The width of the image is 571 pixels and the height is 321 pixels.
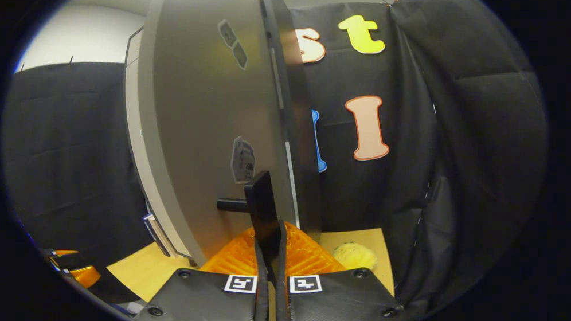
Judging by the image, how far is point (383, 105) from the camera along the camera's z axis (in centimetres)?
70.2

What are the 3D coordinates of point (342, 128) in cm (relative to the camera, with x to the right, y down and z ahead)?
(24.8, -15.5, 75.6)

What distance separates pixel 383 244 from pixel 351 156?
0.481 m

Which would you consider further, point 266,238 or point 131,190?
point 131,190

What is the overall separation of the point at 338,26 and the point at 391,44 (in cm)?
27.7

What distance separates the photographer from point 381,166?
0.773m

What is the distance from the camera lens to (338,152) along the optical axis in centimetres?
78.6

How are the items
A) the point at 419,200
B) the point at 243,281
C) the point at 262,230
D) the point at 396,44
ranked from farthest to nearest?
the point at 419,200 > the point at 396,44 > the point at 262,230 > the point at 243,281

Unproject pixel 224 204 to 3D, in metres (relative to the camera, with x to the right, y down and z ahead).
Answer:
(-0.042, 0.036, 0.121)

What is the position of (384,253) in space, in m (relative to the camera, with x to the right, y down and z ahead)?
(0.413, 0.442, 0.595)

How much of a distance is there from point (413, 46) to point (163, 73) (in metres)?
0.961

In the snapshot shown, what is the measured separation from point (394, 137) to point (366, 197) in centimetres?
34.6

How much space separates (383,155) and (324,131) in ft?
0.982

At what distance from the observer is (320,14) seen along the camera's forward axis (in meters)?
0.624

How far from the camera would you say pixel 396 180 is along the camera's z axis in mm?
774

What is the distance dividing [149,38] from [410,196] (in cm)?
104.7

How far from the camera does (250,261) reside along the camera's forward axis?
8.7 cm

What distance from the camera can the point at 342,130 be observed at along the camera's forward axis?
0.759 m

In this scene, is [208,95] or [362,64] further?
[362,64]

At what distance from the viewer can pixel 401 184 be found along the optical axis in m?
0.772

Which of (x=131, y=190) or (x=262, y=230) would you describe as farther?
(x=131, y=190)

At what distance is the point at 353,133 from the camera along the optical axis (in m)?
0.754

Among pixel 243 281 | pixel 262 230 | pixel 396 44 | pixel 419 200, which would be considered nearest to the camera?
pixel 243 281
